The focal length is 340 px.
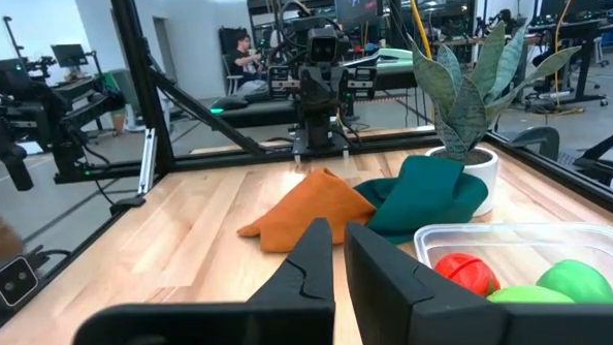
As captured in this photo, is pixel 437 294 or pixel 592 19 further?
pixel 592 19

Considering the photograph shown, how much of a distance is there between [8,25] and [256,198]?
5104 mm

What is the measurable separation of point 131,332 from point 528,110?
4.55m

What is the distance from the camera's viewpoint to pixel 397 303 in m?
0.06

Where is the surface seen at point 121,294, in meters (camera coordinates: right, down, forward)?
(-0.217, 0.143, 0.384)

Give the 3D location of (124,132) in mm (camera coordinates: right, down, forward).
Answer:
(-2050, -447, 3738)

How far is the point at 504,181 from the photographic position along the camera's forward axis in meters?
0.56

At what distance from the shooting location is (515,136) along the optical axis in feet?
2.21

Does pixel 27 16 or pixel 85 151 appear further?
pixel 27 16

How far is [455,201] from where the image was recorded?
38.4 cm

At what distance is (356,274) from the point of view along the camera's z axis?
0.09m

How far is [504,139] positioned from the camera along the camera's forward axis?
698 mm

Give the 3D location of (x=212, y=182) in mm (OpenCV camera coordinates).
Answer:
(-199, 21, 706)

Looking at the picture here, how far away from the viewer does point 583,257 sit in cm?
30.3

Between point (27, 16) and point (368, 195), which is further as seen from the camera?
point (27, 16)

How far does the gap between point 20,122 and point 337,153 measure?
63.1 cm

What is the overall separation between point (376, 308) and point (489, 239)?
29.2 centimetres

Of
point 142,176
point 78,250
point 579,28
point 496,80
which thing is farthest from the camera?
point 579,28

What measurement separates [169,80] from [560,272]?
72.9 cm

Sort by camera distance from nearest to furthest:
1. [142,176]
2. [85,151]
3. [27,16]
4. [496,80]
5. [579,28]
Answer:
[496,80], [142,176], [85,151], [579,28], [27,16]

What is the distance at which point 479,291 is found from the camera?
0.896 feet

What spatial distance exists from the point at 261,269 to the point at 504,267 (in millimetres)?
272

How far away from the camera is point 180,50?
4.65m
